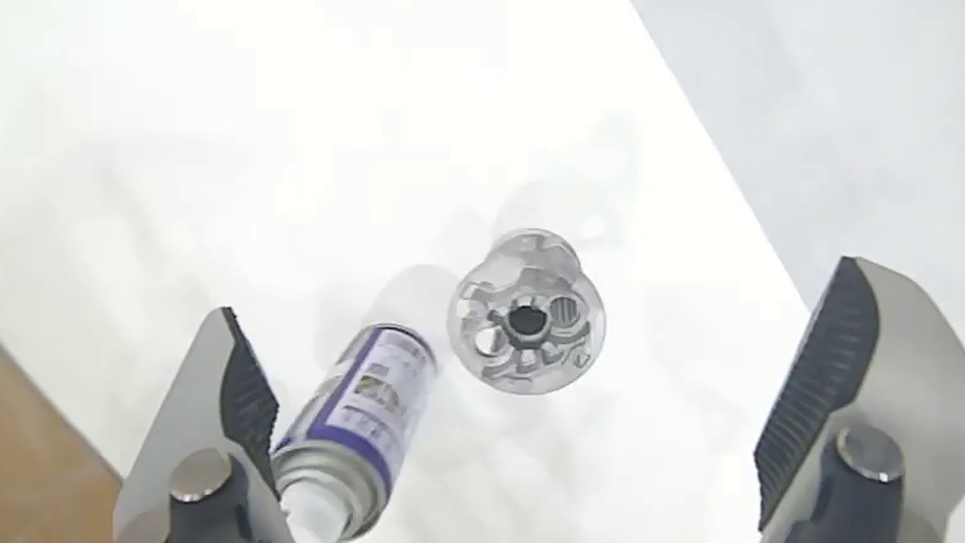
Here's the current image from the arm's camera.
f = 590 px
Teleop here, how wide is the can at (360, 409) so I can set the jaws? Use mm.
Just about 39mm.
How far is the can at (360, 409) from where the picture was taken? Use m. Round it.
About 0.20m.
